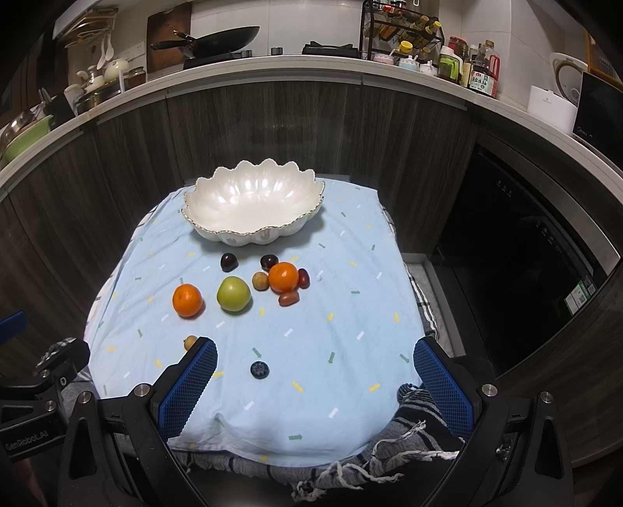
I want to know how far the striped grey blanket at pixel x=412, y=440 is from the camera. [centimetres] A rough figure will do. 17 cm.
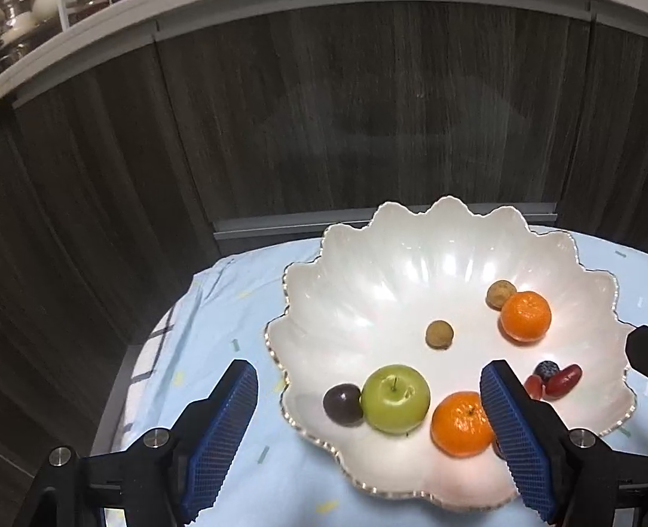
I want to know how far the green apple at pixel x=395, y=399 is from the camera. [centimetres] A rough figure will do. 23 cm.
